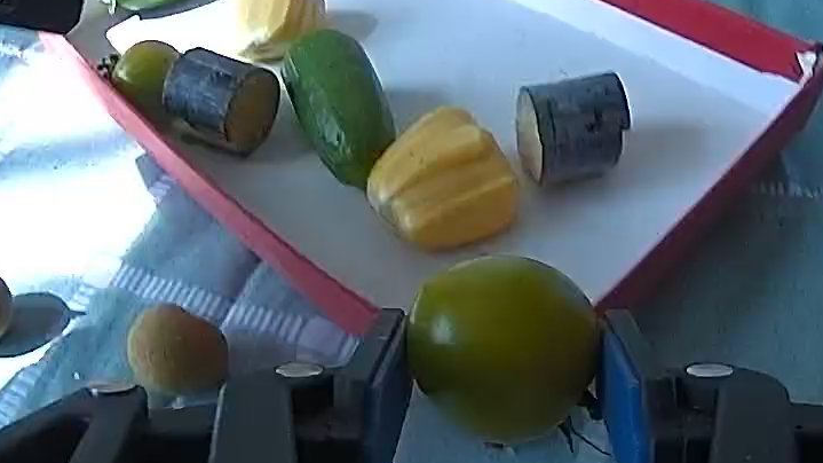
(1) Tell me the distance from the viewpoint to the small cucumber at (329, 78). Round it.
Solution: From where the picture was taken, the small cucumber at (329, 78) is about 31 cm away.
(2) How long would a straight line from the small cucumber at (329, 78) to the green tomato at (500, 331) be? Round it.
Solution: The 3D distance between the small cucumber at (329, 78) and the green tomato at (500, 331) comes to 20 cm.
(3) i wonder if the green tomato at (500, 331) is wider than 2 cm
True or false?
Solution: True.
(4) What would you say the width of the small cucumber at (329, 78) is? Round it.
Solution: The breadth of the small cucumber at (329, 78) is about 3 cm.
